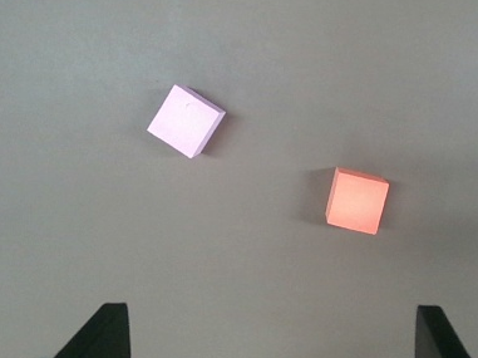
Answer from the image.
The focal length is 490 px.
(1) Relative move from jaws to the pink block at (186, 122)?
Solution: Left: 12.3 centimetres; up: 5.9 centimetres; forward: 39.9 centimetres.
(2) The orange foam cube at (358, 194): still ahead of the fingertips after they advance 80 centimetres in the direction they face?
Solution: Nope.
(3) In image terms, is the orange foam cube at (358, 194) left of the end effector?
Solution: Nope.
